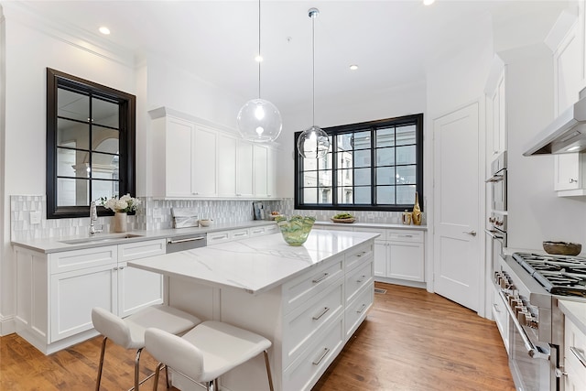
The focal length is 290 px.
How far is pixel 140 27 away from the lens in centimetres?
308

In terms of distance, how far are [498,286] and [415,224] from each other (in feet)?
7.64

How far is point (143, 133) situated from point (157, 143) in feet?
0.76

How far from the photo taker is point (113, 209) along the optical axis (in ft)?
10.8

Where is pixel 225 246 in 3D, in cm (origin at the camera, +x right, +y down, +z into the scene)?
(-56, 43, 241)

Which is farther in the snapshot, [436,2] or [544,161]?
[436,2]

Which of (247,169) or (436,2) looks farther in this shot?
(247,169)

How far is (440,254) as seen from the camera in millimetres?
3723

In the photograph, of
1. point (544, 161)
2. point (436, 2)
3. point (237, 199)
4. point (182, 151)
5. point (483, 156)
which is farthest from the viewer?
point (237, 199)

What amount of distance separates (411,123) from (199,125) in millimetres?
3300

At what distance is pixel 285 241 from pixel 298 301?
3.23ft

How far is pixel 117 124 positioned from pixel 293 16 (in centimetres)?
254

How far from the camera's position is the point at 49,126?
9.61 ft

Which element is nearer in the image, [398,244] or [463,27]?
[463,27]

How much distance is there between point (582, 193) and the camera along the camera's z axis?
1708 millimetres

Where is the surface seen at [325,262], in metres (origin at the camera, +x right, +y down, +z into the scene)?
(0.22, 0.44, 1.91)

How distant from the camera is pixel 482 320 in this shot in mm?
2988

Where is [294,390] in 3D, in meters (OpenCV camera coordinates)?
(0.01, 1.08, 1.60)

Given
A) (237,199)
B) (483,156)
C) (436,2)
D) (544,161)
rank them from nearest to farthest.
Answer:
(544,161) < (436,2) < (483,156) < (237,199)

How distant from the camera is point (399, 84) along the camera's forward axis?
4.57 meters

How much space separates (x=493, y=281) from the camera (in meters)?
2.70

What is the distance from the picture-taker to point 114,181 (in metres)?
3.62

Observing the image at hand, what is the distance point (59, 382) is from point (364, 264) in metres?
2.52
